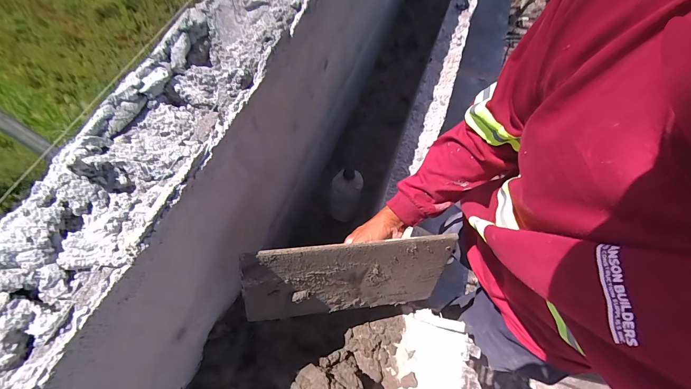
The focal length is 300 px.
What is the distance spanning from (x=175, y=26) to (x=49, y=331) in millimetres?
350

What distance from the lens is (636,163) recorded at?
19.8 centimetres

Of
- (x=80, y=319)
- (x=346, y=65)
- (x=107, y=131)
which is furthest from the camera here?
(x=346, y=65)

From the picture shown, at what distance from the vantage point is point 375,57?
1.34m

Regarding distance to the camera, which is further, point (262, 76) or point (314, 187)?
point (314, 187)

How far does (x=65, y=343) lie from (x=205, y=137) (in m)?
0.22

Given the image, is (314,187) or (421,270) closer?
(421,270)

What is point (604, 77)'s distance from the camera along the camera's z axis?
0.22 metres

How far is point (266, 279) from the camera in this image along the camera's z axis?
17.24 inches

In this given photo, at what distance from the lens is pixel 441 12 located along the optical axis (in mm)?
1744

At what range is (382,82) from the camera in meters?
1.30

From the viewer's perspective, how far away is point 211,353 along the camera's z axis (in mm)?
548

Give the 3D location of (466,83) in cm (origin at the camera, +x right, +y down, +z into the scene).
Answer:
(79.4, -72.8, 199.0)

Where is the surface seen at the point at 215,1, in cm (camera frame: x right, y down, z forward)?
(-17.8, -26.5, 41.6)

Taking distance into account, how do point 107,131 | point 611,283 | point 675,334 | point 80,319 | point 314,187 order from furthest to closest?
point 314,187, point 107,131, point 80,319, point 611,283, point 675,334

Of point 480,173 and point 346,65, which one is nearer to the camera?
point 480,173

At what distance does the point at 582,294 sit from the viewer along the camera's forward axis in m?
0.23

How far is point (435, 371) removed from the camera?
0.56 m

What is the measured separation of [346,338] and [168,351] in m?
0.31

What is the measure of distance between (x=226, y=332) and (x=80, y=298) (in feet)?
1.07

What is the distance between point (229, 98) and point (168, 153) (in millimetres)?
101

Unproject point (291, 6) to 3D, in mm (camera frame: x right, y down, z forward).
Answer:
(-81, -283, 456)

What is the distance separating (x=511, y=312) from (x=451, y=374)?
15.9cm
